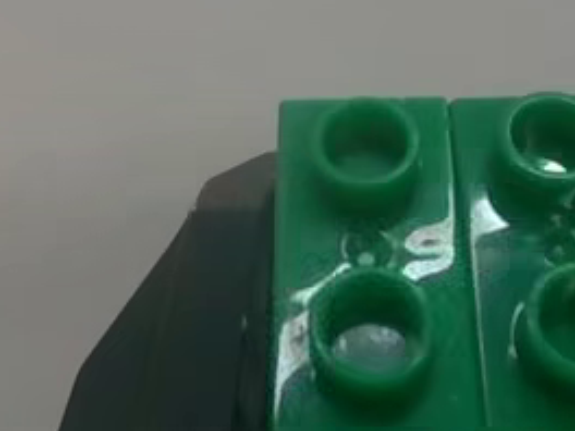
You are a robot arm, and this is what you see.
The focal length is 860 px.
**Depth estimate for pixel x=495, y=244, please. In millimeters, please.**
74

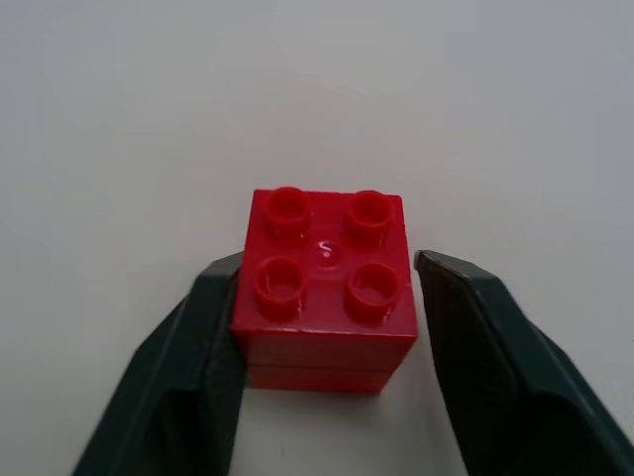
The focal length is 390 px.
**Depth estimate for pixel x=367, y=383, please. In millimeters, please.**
88

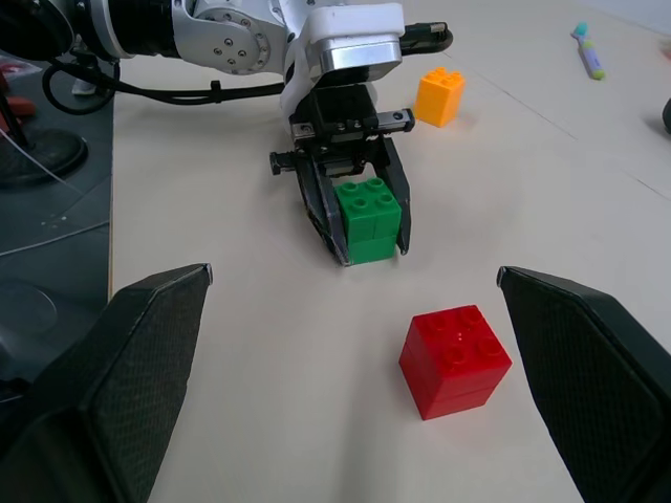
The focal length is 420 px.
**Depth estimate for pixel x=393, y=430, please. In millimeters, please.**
177

